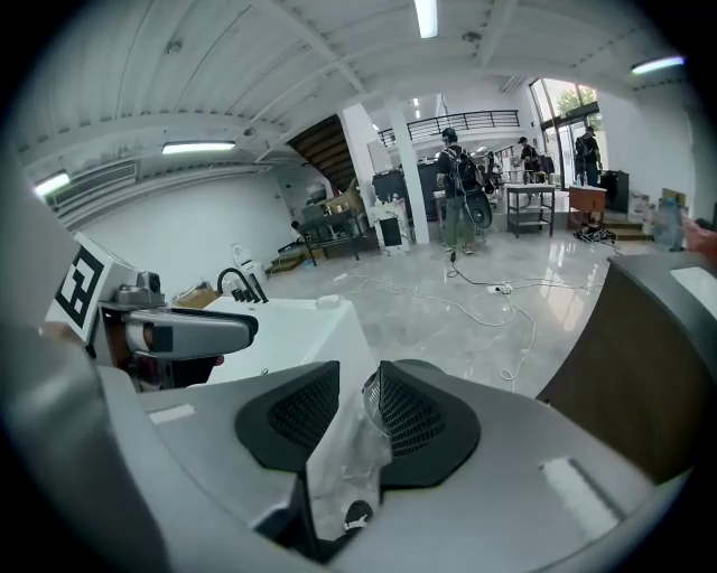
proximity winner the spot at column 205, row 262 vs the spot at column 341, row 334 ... the spot at column 341, row 334
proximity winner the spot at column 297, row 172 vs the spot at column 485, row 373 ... the spot at column 485, row 373
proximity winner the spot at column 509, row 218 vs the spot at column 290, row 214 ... the spot at column 509, row 218
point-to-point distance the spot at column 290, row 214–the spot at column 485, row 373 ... 5.20 m
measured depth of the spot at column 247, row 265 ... 3.10 m
